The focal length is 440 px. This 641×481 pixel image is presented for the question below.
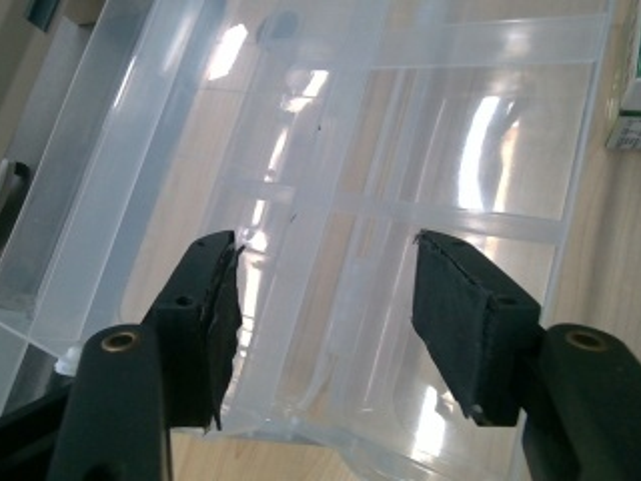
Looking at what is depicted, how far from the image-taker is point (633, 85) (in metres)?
0.226

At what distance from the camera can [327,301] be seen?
13.26 inches

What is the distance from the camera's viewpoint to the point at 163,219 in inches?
16.89

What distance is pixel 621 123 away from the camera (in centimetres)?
25.7

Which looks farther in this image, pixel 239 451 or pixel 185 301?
pixel 239 451

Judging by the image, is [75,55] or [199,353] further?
[75,55]

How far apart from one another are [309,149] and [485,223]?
0.519ft

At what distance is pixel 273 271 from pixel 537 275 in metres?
0.191

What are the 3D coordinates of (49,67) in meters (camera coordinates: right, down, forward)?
(-1.108, -0.709, 1.664)

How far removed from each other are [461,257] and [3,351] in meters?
1.451

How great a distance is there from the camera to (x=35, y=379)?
49.08 inches

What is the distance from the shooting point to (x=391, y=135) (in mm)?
354

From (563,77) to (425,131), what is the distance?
0.096 metres

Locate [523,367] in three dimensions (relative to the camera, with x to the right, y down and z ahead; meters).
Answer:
(0.033, 0.021, 0.074)

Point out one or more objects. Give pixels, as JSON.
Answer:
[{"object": "clear ribbed lid", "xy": [419, 151]}]

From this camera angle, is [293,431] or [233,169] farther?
[233,169]

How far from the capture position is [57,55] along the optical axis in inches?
65.54

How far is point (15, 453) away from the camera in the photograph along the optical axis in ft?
0.189
